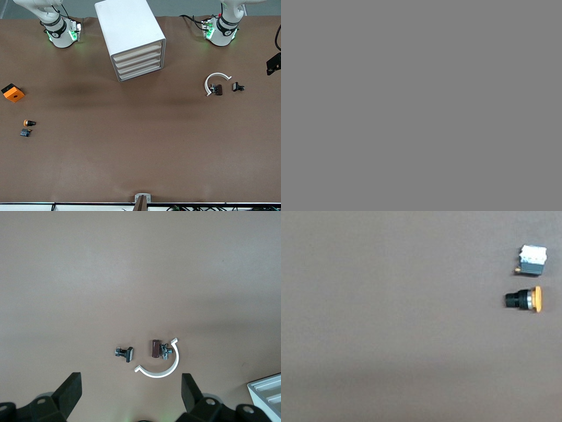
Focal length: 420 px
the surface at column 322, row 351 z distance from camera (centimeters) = 67.5
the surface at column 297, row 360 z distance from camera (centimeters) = 68.2
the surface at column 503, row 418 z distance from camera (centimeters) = 63.6
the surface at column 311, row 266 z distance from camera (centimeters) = 67.1
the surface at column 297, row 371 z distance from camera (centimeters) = 68.2
